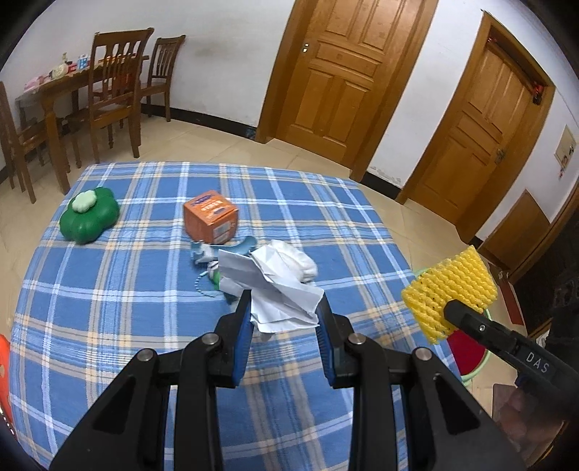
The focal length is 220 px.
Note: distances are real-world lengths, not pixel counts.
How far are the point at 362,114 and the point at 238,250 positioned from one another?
1834 mm

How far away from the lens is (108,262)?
0.624ft

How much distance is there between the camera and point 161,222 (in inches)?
9.90

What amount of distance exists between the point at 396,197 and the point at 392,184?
0.127 metres

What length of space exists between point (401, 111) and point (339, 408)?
1767 millimetres

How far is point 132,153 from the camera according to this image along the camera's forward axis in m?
1.284

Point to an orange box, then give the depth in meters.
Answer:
(210, 219), 0.215 meters

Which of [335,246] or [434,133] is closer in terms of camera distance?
[335,246]

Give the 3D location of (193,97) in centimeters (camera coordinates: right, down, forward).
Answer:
(-88.8, -135.4, 166.1)

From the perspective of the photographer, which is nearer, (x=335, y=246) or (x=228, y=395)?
(x=228, y=395)

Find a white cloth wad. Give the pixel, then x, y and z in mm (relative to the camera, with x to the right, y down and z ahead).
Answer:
(300, 261), at (14, 22, 230)

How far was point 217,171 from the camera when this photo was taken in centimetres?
35.6

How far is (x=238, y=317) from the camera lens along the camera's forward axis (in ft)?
0.301

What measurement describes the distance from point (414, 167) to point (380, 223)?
1.547 meters

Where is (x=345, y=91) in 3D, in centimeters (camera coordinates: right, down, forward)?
(48.6, -122.4, 150.0)

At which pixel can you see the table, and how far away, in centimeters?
(127, 290), 18.0 centimeters

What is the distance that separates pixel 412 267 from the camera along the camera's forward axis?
1213mm

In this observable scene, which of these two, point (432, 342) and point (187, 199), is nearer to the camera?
point (432, 342)

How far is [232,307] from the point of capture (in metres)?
0.206

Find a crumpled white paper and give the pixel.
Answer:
[279, 290]

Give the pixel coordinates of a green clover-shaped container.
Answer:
(89, 217)

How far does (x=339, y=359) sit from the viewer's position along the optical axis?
0.070m
